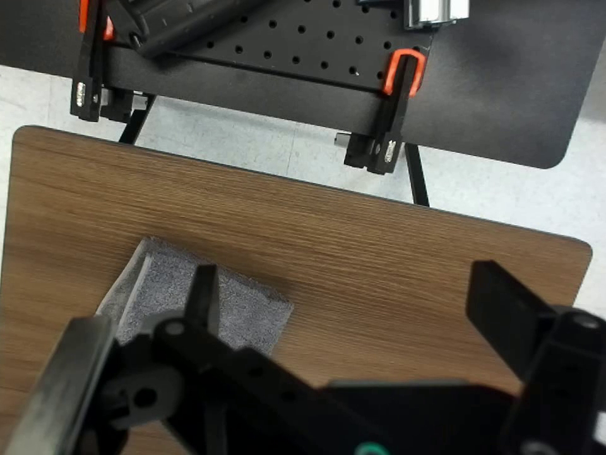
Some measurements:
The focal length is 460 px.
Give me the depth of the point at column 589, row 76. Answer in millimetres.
Approximately 445 millimetres.
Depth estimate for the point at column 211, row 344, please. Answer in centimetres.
The depth is 10.6 centimetres.
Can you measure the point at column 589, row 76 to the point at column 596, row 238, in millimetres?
Looks like 960 millimetres.
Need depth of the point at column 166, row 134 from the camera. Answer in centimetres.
That's 113.4 centimetres.
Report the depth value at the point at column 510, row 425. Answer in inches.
Close to 3.1 inches.
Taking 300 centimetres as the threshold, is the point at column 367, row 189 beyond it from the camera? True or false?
False
